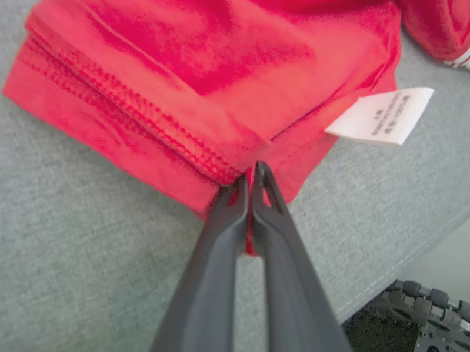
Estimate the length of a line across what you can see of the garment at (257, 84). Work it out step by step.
Physical size ~ 18.2 cm
Opposite edges: (6, 84), (395, 84)
Apparent size = 395 - 6 = 389 px
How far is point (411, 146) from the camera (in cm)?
17.3
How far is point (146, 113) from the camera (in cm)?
9.0
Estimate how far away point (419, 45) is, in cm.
19.6
